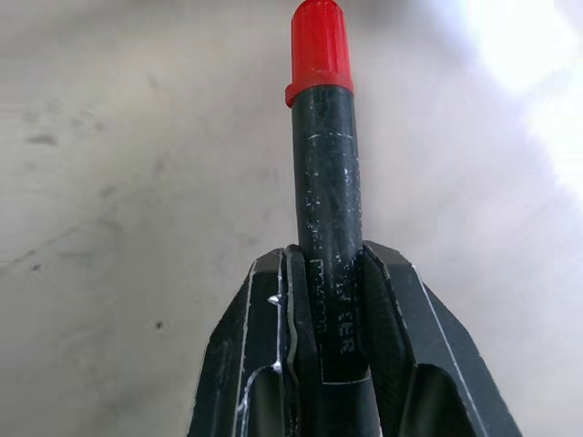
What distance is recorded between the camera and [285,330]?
64 millimetres

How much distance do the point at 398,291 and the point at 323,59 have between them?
63 mm

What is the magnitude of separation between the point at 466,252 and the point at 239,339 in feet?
0.332

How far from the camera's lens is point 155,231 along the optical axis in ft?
0.406

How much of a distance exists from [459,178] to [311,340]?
0.101 m

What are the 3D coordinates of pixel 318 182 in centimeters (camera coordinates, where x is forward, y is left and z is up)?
(8.8, -0.8, 0.9)

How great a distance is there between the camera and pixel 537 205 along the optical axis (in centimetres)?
14.0

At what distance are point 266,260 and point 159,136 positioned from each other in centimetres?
7.5

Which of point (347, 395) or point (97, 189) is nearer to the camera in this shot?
point (347, 395)

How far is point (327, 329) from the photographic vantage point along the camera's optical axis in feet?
0.257

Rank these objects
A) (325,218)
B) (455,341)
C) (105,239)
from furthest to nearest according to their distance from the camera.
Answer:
(105,239) > (325,218) > (455,341)

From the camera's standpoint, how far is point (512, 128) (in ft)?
0.490

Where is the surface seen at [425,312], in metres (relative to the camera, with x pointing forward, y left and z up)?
(0.064, -0.025, -0.017)

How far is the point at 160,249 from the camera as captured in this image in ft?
0.401

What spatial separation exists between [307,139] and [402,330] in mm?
51

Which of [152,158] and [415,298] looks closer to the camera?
[415,298]

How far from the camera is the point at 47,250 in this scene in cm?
11.8

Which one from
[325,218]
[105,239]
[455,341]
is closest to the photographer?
[455,341]

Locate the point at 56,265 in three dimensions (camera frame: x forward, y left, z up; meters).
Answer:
(0.117, 0.076, -0.015)

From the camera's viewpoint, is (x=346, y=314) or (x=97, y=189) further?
(x=97, y=189)

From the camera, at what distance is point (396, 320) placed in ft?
0.210

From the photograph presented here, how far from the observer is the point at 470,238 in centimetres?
13.2

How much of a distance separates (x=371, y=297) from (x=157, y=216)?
82 millimetres
